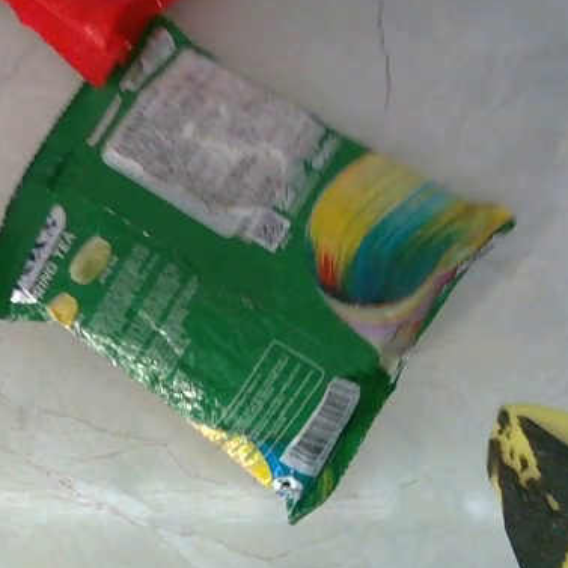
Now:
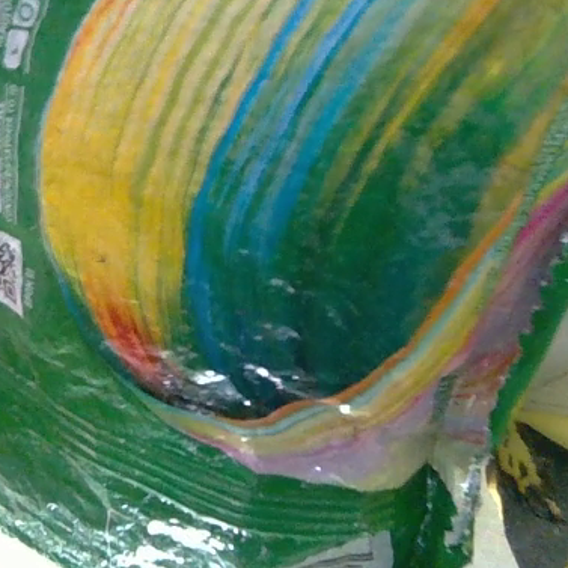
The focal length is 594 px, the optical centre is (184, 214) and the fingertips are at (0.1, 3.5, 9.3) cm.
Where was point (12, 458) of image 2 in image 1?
[222, 314]
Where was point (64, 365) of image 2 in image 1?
[285, 274]
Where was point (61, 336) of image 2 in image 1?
[292, 263]
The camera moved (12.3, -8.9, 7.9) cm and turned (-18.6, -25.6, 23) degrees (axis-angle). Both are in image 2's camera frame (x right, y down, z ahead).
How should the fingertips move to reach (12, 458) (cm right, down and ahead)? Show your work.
In image 1: (222, 314)
Lens distortion: small
Corrected for the turn = (222, 314) rotated by (18.6, 25.6, -23) degrees = (514, 35)
Disparity in x = 514 - 12 = 502 px
Pixels from centre = 514 - 184 = 330 px
Depth = (focal length × move right - pixels from centre × move ahead) / disparity = (594 × 12.3 - 330 × 7.9) / 502 = (7306.2 - 2607) / 502 = 4699.2 / 502 = 9.4 cm
Right of the camera = (x - centre x) × depth / focal length = (12 - 184) × 9.4 / 594 = -2.7 cm
Down from the camera = (y - centre y) × depth / focal length = (458 - 214) × 9.4 / 594 = 3.9 cm
Offset = (right, down, depth) - fingertips = (-2.7, 3.9, 9.4) - (0.1, 3.5, 9.3) = (-2.8, 0.4, 0.1) cm
Between the fingers? maybe
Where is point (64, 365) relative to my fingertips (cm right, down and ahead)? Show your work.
In image 1: (285, 274)
Lens distortion: small
Corrected for the turn = (285, 274) rotated by (18.6, 25.6, -23) degrees = (584, -47)
Disparity in x = 584 - 64 = 520 px
Pixels from centre = 584 - 184 = 400 px
Depth = (focal length × move right - pixels from centre × move ahead) / disparity = (594 × 12.3 - 400 × 7.9) / 520 = (7306.2 - 3160) / 520 = 4146.2 / 520 = 8.0 cm
Right of the camera = (x - centre x) × depth / focal length = (64 - 184) × 8.0 / 594 = -1.6 cm
Down from the camera = (y - centre y) × depth / focal length = (365 - 214) × 8.0 / 594 = 2.0 cm
Offset = (right, down, depth) - fingertips = (-1.6, 2.0, 8.0) - (0.1, 3.5, 9.3) = (-1.7, -1.5, -1.3) cm
Between the fingers? no
